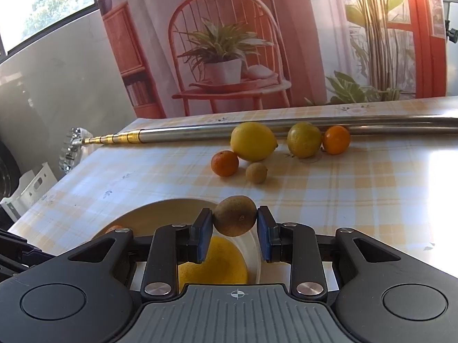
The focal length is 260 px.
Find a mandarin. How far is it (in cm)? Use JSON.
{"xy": [224, 162], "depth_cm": 34.3}
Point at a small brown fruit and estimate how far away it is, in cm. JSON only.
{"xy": [256, 172], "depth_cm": 31.3}
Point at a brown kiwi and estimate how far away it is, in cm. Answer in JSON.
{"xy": [235, 215], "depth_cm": 14.0}
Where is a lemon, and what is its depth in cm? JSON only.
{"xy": [252, 141], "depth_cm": 34.5}
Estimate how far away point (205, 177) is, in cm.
36.4
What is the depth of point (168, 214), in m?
0.282
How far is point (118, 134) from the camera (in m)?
0.564
